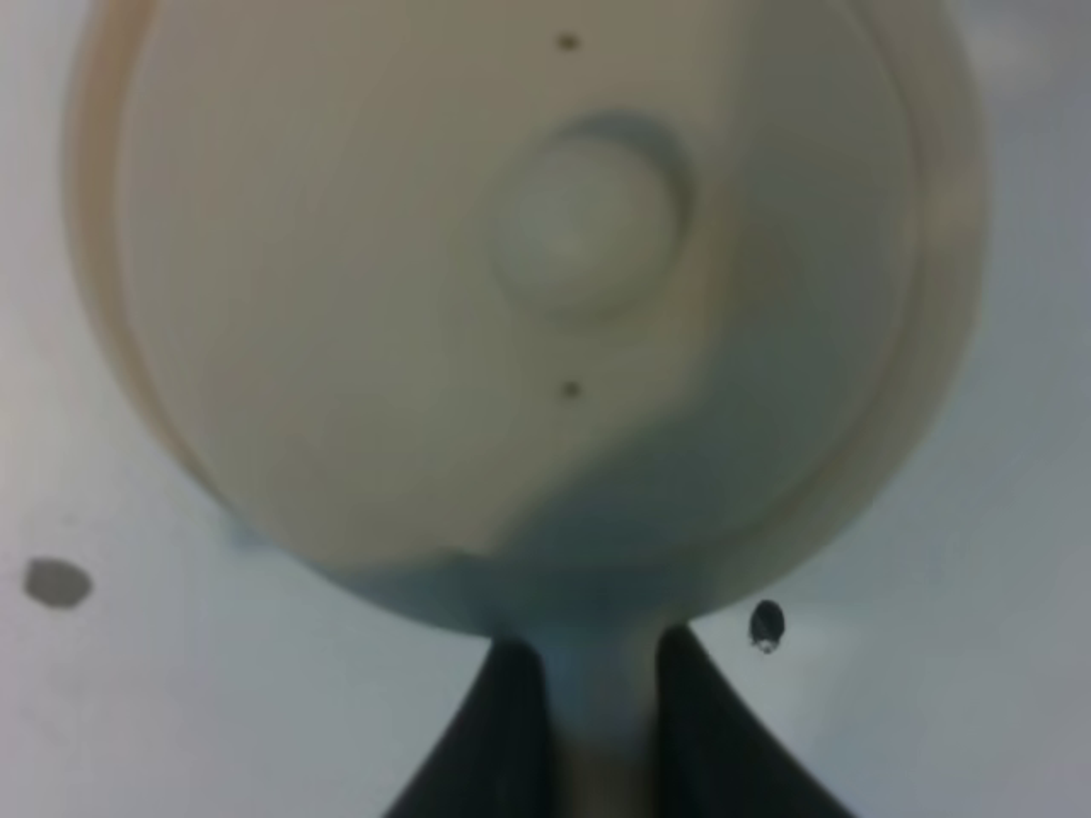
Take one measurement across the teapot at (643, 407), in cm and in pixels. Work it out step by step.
Real span ≈ 13.0 cm
Edges: (135, 407), (941, 407)
Apparent span = 941 - 135 = 806 px
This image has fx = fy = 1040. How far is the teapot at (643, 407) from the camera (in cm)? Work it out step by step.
Depth = focal length × real span / apparent span = 1040 × 13.0 / 806 = 16.8 cm
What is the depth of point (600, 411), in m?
0.158
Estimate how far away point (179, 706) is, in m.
0.169
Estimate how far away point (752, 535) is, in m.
0.173
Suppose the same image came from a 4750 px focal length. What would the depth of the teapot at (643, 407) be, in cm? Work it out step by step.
Depth = focal length × real span / apparent span = 4750 × 13.0 / 806 = 76.6 cm
